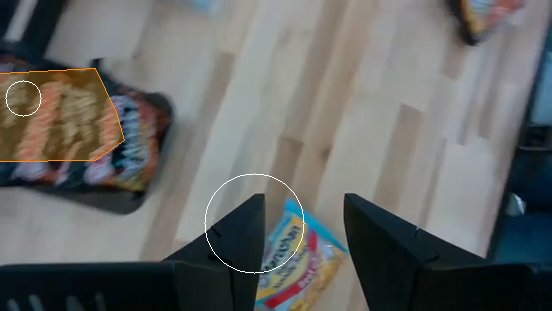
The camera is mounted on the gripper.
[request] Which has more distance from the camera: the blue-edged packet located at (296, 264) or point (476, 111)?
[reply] point (476, 111)
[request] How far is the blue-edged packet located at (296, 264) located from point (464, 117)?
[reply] approximately 37.6 centimeters
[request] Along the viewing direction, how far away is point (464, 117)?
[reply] approximately 47.1 centimeters
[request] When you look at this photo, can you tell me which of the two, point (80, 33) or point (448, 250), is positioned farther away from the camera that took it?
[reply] point (80, 33)
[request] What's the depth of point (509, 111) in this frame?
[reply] approximately 48.8 centimeters
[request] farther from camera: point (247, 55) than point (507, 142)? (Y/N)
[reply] N
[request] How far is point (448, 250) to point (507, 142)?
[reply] approximately 55.6 centimeters
